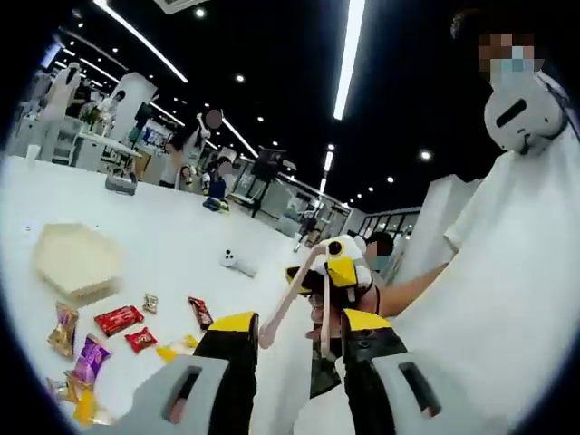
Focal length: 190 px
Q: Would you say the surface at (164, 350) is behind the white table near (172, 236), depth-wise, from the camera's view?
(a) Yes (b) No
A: (b)
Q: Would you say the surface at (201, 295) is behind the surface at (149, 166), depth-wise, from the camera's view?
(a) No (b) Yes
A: (a)
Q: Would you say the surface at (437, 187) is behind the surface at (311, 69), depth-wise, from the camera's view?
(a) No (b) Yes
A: (b)
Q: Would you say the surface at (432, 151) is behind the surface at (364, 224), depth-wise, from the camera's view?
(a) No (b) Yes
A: (a)
